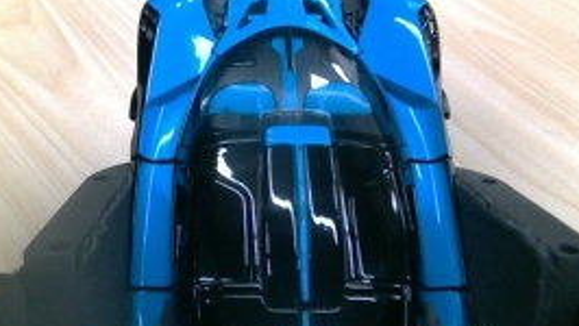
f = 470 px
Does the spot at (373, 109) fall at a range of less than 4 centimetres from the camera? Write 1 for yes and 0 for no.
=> 0
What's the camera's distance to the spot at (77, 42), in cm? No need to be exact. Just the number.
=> 25
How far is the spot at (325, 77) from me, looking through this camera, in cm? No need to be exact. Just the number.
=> 9
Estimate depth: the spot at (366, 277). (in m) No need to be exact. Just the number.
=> 0.08
